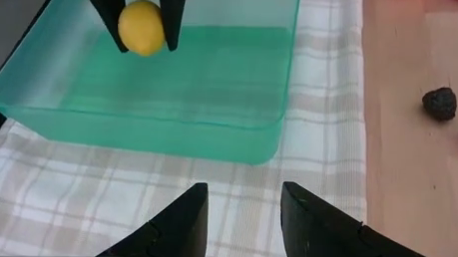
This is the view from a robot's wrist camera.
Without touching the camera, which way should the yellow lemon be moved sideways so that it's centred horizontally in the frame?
right
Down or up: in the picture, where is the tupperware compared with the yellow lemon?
down
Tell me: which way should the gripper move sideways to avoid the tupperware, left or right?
right
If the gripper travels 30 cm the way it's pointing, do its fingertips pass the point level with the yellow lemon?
yes
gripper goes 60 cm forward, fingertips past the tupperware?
yes
